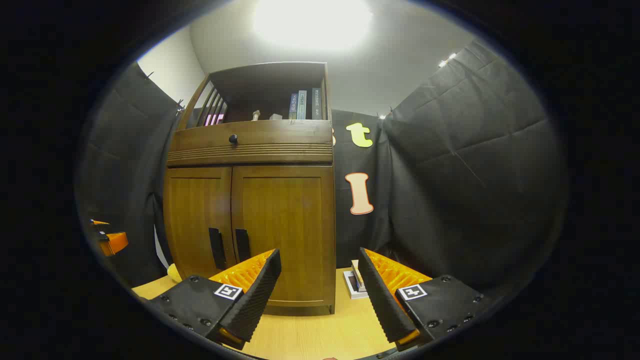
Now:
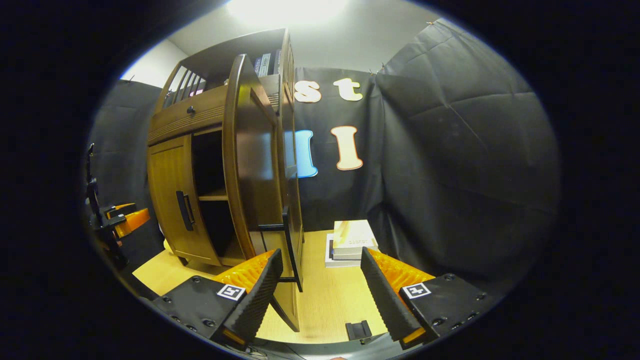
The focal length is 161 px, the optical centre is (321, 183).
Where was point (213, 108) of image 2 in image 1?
[262, 144]
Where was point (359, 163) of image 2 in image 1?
[370, 208]
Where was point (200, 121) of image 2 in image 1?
[246, 155]
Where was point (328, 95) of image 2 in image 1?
[342, 140]
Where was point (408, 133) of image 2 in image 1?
[415, 179]
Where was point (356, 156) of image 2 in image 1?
[367, 202]
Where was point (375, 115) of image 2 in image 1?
[383, 162]
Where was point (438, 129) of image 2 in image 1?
[444, 174]
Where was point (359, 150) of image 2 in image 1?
[370, 196]
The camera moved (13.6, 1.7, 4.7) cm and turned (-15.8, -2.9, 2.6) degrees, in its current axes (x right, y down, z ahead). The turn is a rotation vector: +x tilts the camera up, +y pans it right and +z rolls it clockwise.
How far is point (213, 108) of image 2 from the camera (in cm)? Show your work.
Same point in image 1: (262, 144)
Lens distortion: too large to triangulate
Depth by eye ≈ 31.7 cm
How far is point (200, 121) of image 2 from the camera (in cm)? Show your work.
Same point in image 1: (246, 155)
Lens distortion: too large to triangulate
Depth by eye ≈ 31.5 cm
